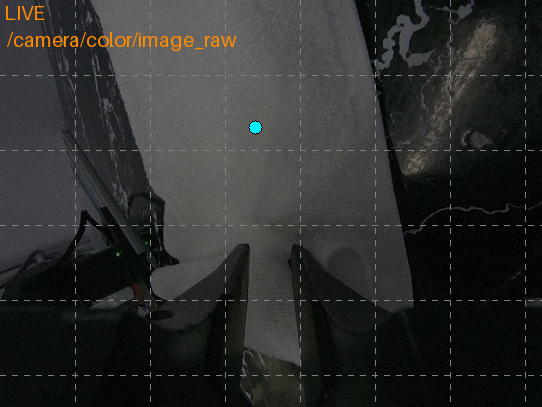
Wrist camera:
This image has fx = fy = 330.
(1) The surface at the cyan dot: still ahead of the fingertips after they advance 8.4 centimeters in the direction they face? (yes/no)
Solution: No
